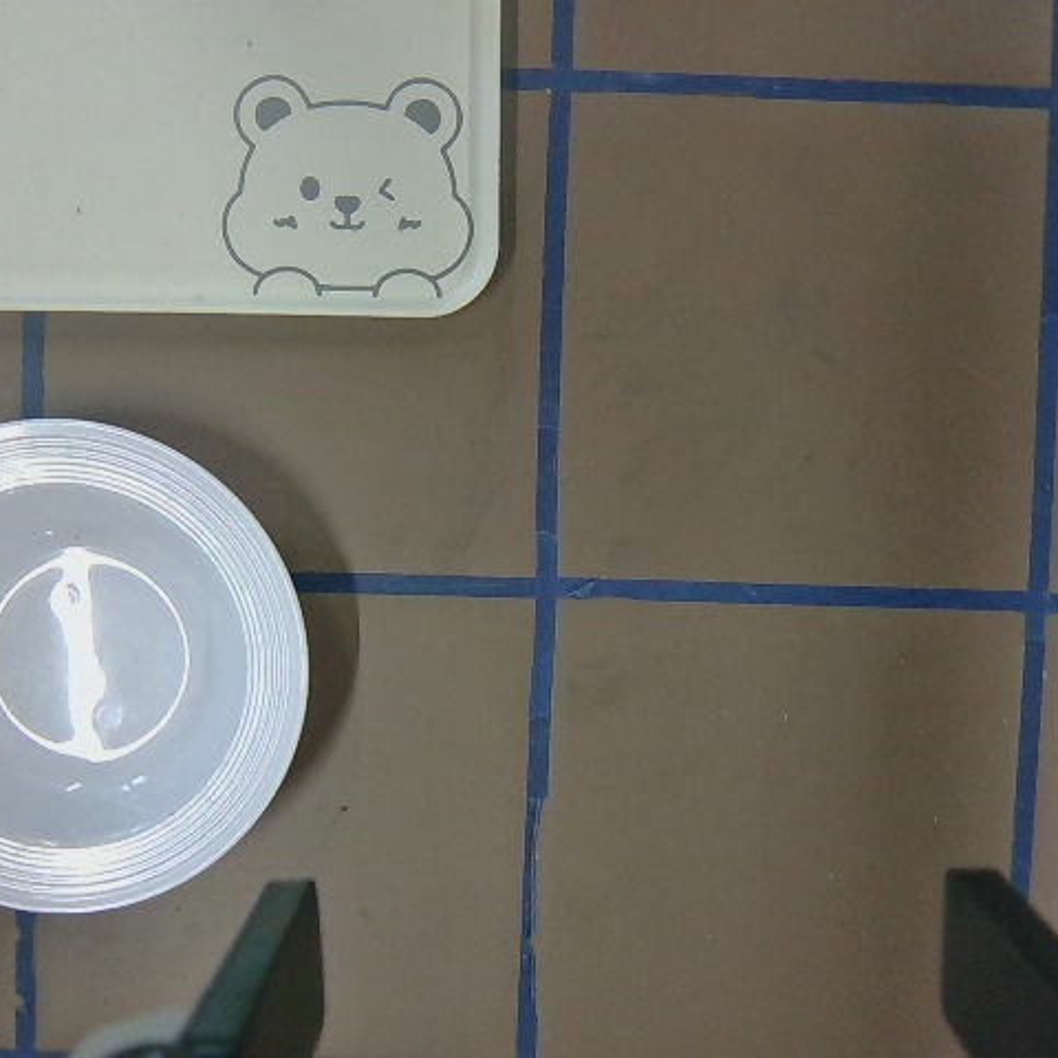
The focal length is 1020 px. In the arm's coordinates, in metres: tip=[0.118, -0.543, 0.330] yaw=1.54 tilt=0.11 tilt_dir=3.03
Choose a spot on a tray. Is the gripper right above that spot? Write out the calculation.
Tray: pixel (150, 155)
Where the gripper would land: (571, 657)
Error right in the image ≈ -0.192 m
Error up in the image ≈ 0.239 m
Image right, in the arm's axes = (cos(yaw), sin(yaw)) = (cos(1.54), sin(1.54)) = (0.031, 1.000)
Image up, in the arm's axes = (-sin(yaw), cos(yaw)) = (-1.000, 0.031)
Move = error right × image right + error up × image up = -0.192 × (0.031, 1.000) + 0.239 × (-1.000, 0.031) = (-0.245, -0.185) m
New position = tip + move = (0.118, -0.543) + (-0.245, -0.185) = (-0.127, -0.728) m
Length of the move = √((-0.245)² + (-0.185)²) = 0.307 m
Lined up (within 0.02 m)? 0.307 ≥ 0.02, so no
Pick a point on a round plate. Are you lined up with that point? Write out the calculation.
Round plate: pixel (76, 655)
Where the gripper would land: (571, 657)
Error right in the image ≈ -0.235 m
Error up in the image ≈ 0.006 m
Image right, in the arm's axes = (cos(yaw), sin(yaw)) = (cos(1.54), sin(1.54)) = (0.031, 1.000)
Image up, in the arm's axes = (-sin(yaw), cos(yaw)) = (-1.000, 0.031)
Move = error right × image right + error up × image up = -0.235 × (0.031, 1.000) + 0.006 × (-1.000, 0.031) = (-0.013, -0.235) m
New position = tip + move = (0.118, -0.543) + (-0.013, -0.235) = (0.105, -0.778) m
Length of the move = √((-0.013)² + (-0.235)²) = 0.235 m
Lined up (within 0.02 m)? 0.235 ≥ 0.02, so no
